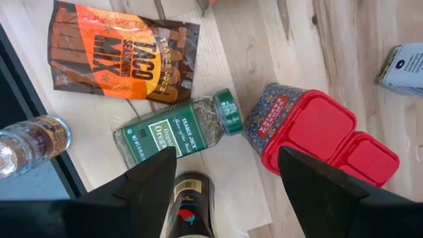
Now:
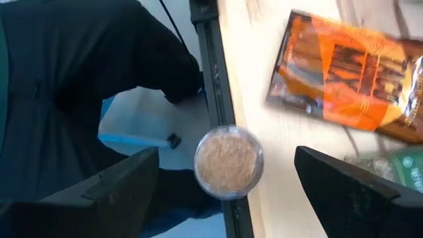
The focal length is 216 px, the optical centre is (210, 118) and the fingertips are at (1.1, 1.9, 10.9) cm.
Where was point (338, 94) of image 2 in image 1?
[106, 78]
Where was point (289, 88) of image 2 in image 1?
[69, 77]
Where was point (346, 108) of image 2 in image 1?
[117, 87]
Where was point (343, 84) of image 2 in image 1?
[107, 70]
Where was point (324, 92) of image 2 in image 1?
[95, 78]
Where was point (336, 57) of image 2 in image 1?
[97, 47]
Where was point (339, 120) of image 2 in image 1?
[117, 95]
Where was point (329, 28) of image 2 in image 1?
[89, 20]
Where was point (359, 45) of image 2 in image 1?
[116, 33]
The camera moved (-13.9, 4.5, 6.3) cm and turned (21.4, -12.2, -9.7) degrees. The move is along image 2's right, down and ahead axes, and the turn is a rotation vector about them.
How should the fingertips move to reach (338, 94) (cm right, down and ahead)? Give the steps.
Same point in image 1: (106, 78)
Lens distortion: small
With the camera's turn undone = (106, 78) rotated by (-21.4, 12.2, 9.7) degrees = (160, 147)
Disparity in x = 160 - 338 = -178 px
Pixels from centre = 160 - 210 = -50 px
Depth = (focal length * move right - pixels from centre * move ahead) / disparity = (216 * (-13.9) - (-50) * 6.3) / (-178) = (-3002.4 - (-315)) / (-178) = -2687.4 / (-178) = 15.1 cm
Right of the camera = (x - centre x) * depth / focal length = (338 - 210) * 15.1 / 216 = 8.9 cm
Down from the camera = (y - centre y) * depth / focal length = (94 - 118) * 15.1 / 216 = -1.7 cm
Offset = (right, down, depth) - fingertips = (8.9, -1.7, 15.1) - (1.1, 1.9, 10.9) = (7.8, -3.6, 4.2) cm
Would the fingertips close on that exact spot? no
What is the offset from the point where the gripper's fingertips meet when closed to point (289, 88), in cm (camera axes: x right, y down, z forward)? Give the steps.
Same point in image 1: (69, 77)
Lens distortion: small
With the camera's turn undone = (69, 77) rotated by (-21.4, 12.2, 9.7) degrees = (130, 142)
Disparity in x = 130 - 289 = -159 px
Pixels from centre = 130 - 210 = -80 px
Depth = (focal length * move right - pixels from centre * move ahead) / disparity = (216 * (-13.9) - (-80) * 6.3) / (-159) = (-3002.4 - (-504)) / (-159) = -2498.4 / (-159) = 15.7 cm
Right of the camera = (x - centre x) * depth / focal length = (289 - 210) * 15.7 / 216 = 5.7 cm
Down from the camera = (y - centre y) * depth / focal length = (88 - 118) * 15.7 / 216 = -2.2 cm
Offset = (right, down, depth) - fingertips = (5.7, -2.2, 15.7) - (1.1, 1.9, 10.9) = (4.6, -4.1, 4.8) cm
Would the fingertips close on that exact spot? no
